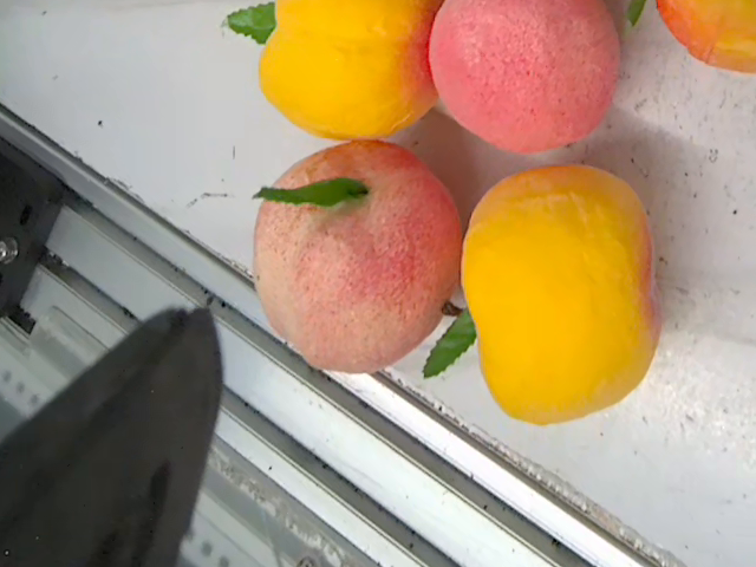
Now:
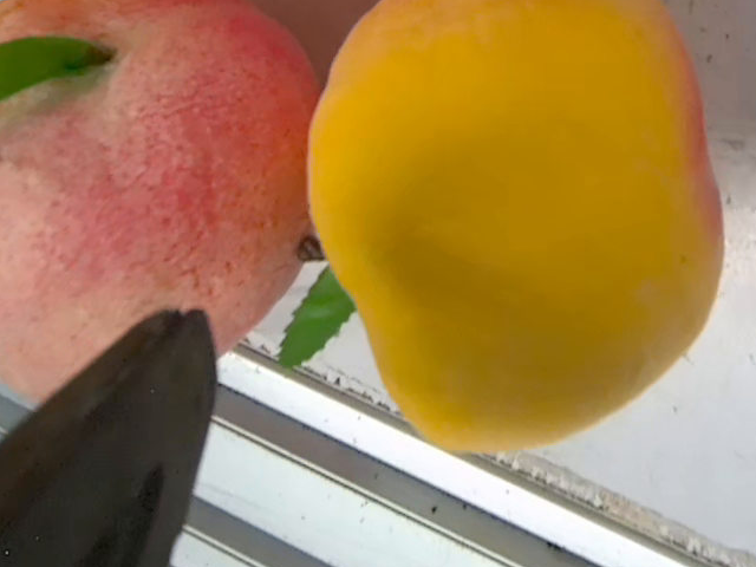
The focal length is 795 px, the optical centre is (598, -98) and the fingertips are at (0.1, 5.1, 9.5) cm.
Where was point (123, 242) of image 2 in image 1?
[376, 282]
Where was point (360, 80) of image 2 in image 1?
[490, 221]
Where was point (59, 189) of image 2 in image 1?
[352, 251]
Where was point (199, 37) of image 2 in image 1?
[411, 186]
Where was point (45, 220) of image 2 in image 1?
[346, 264]
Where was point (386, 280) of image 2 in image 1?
[496, 318]
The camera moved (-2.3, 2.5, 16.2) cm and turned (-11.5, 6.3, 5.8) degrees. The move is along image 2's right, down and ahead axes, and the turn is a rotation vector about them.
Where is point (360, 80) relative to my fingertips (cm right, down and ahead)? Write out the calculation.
In image 1: (490, 221)
Lens distortion: small, but non-square pixels can throw off triangulation
Estimated depth ≈ 13.4 cm
Right of the camera ≈ -4.0 cm
Down from the camera ≈ 2.8 cm
Offset = (right, down, depth) - fingertips = (-4.0, 2.8, 13.4) - (0.1, 5.1, 9.5) = (-4.1, -2.3, 3.9) cm
Between the fingers? no
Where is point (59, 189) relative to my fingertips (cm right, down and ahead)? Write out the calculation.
In image 1: (352, 251)
Lens distortion: small
Without the rotation = (352, 251) rotated by (11.5, -6.3, -5.8) degrees = (301, 109)
Disparity in x = 301 - 59 = 242 px
Pixels from centre = 301 - 598 = -297 px
Depth = (focal length * move right - pixels from centre * move ahead) / disparity = (795 * (-2.3) - (-297) * 16.2) / 242 = (-1828.5 - (-4811.4)) / 242 = 2982.9 / 242 = 12.3 cm
Right of the camera ≈ -8.3 cm
Down from the camera ≈ 4.2 cm
Offset = (right, down, depth) - fingertips = (-8.3, 4.2, 12.3) - (0.1, 5.1, 9.5) = (-8.4, -0.9, 2.8) cm
Between the fingers? no
